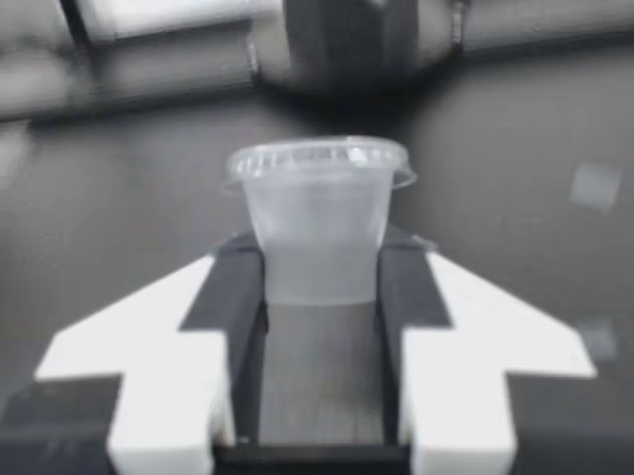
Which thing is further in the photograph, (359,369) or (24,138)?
(24,138)

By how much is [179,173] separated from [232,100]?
0.392 feet

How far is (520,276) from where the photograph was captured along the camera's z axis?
37.4 centimetres

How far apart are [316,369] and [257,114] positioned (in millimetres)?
302

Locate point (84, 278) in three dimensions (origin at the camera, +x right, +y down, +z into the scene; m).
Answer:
(-0.157, 0.022, 0.432)

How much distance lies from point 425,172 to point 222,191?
0.511 feet

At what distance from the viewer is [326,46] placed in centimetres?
55.0

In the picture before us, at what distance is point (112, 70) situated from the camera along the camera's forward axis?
27.90 inches

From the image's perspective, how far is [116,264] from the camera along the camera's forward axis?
0.439 metres

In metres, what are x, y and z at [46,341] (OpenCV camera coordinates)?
(-0.165, 0.059, 0.388)

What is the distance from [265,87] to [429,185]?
0.741ft

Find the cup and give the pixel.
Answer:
(317, 223)

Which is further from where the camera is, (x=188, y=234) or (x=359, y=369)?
(x=188, y=234)

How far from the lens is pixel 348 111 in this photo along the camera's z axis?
553 mm

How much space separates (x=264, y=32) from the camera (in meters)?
0.645

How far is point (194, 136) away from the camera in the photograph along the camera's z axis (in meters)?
0.565

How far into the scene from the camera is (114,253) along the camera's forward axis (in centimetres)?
44.9

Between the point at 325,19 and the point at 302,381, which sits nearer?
the point at 302,381
